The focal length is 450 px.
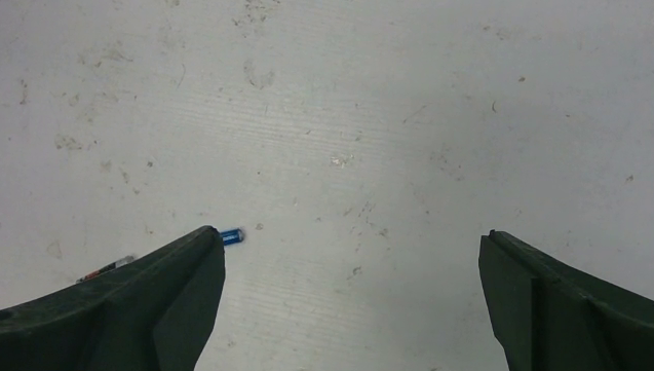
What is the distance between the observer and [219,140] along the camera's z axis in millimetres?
335

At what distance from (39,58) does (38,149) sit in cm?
6.9

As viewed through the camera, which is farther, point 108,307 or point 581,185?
point 581,185

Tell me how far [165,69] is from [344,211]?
17.0 centimetres

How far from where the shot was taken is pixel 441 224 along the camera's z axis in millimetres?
318

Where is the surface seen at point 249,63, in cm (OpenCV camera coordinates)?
(-5.6, -9.1, 33.5)

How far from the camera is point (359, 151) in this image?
0.325 m

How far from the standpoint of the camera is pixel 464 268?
31.6cm

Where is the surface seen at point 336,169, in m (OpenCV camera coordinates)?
(0.007, -0.012, 0.326)

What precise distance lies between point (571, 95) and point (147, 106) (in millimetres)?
314

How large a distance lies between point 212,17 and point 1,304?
265 millimetres

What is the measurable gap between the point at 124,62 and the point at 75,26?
0.048m

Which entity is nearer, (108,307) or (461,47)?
(108,307)

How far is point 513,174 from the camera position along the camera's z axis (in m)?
0.314

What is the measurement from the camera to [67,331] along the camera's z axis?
0.072 m

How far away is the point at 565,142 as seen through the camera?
0.311 metres

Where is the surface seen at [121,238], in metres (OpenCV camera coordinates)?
(-0.151, 0.039, 0.340)

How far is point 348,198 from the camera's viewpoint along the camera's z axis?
0.325m

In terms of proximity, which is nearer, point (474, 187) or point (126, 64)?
point (474, 187)

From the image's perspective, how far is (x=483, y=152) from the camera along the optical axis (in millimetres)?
317

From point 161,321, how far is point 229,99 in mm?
252
